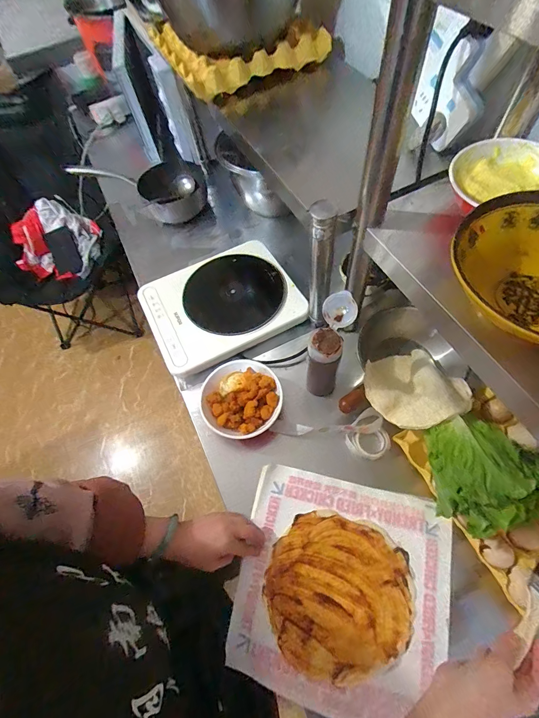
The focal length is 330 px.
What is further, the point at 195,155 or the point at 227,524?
the point at 195,155

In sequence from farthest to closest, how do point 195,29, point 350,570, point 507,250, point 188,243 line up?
point 188,243 → point 195,29 → point 350,570 → point 507,250

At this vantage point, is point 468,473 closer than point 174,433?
Yes

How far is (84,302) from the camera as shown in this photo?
1.440 metres

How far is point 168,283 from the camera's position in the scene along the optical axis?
73.4 cm

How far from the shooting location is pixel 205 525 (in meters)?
0.469

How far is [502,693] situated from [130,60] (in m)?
1.578

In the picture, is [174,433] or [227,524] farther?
[174,433]

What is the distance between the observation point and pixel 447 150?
0.501 meters

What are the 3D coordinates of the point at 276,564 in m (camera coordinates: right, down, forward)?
(0.010, 0.302, 0.489)

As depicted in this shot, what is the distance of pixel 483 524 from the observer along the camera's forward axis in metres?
0.409

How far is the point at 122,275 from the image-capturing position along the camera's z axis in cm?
137.9

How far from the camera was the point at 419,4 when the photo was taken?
0.873 ft

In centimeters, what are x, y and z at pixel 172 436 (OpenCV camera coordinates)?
(-38.7, 31.2, 133.0)

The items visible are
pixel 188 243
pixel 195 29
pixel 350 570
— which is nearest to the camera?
pixel 350 570

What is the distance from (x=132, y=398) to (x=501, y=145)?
1.407 m

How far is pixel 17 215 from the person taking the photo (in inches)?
61.76

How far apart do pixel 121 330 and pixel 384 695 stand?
1540 mm

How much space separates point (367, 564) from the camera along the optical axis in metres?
0.479

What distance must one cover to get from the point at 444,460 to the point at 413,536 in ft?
0.426

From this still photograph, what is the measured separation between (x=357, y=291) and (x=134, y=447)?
113.4 cm

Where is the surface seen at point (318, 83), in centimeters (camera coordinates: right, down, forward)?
(10.6, -59.5, 71.7)

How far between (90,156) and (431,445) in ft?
4.228
